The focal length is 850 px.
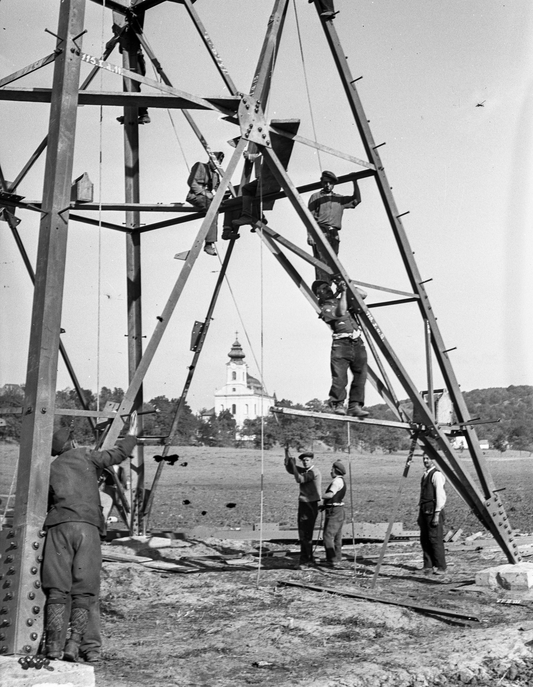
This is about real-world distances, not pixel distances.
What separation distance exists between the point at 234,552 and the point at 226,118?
721 centimetres

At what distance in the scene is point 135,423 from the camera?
28.3 feet

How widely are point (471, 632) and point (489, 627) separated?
8.6 inches

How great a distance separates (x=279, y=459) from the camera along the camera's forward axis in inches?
1818

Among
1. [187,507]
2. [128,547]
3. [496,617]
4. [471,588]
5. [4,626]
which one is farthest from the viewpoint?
[187,507]

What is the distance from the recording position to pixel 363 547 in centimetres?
1491

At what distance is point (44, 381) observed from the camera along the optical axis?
21.9 ft

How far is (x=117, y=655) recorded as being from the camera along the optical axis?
7.24 metres

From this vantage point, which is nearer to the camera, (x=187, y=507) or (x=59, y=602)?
(x=59, y=602)

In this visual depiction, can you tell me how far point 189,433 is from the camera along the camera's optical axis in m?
52.9

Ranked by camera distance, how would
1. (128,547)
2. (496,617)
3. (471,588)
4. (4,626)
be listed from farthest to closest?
(128,547)
(471,588)
(496,617)
(4,626)

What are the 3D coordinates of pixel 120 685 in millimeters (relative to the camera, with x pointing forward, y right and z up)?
(6168, -1058, -2482)

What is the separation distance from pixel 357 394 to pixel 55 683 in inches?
246

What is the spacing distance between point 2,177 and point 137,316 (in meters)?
3.38

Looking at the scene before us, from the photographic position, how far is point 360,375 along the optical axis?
36.5ft

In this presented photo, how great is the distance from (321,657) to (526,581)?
435 centimetres

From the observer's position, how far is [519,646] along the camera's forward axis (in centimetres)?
707

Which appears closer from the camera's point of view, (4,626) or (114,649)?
(4,626)

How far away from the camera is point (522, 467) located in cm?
4594

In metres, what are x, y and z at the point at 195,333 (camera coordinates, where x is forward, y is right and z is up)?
(13.28, -1.12, 0.16)

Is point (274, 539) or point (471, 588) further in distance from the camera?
point (274, 539)

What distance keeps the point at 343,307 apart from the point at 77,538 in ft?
16.8

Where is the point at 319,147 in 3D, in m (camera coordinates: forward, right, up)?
(10.36, 0.64, 2.40)
